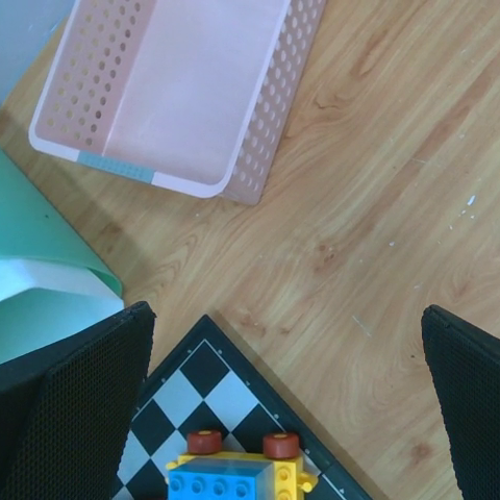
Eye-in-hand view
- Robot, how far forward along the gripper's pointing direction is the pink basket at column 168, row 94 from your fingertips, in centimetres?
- Approximately 33.6 centimetres
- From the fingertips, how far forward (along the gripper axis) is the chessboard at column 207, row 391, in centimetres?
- Approximately 7.1 centimetres
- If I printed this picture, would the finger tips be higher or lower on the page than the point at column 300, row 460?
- Higher
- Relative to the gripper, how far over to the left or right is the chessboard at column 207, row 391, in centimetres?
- Left by 6.8 centimetres
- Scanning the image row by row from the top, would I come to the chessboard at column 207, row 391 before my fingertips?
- No
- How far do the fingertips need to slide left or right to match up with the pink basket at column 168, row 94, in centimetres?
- Left by 12.8 centimetres
